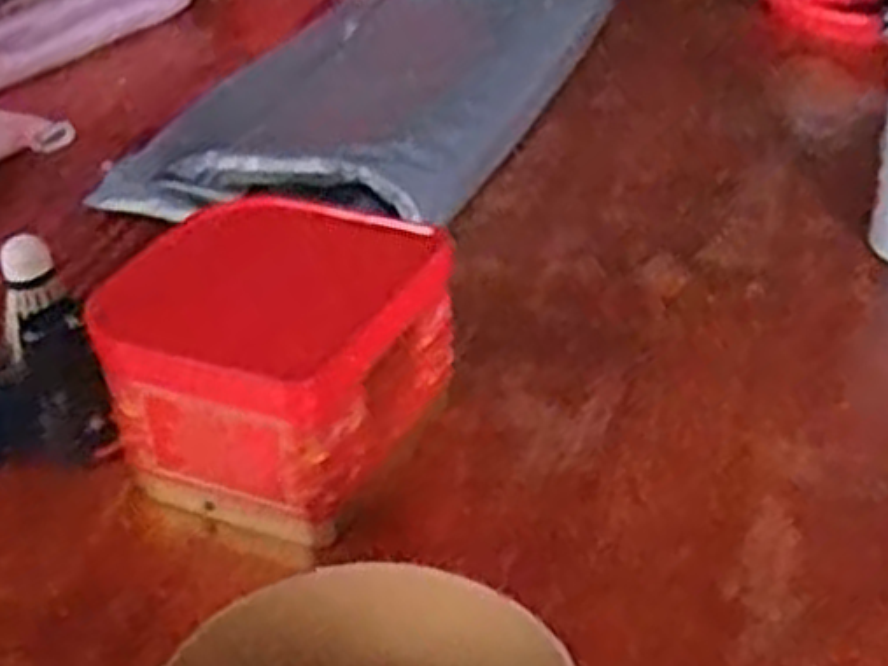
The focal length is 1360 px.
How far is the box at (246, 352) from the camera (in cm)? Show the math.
Opposite edges: (84, 322), (453, 322)
Actual size: about 18.0 cm
Size in pixels = 453 - 84 = 369 px
Distance from the camera = focal length * actual size / size in pixels = 1360 * 18.0 / 369 = 66.3 cm
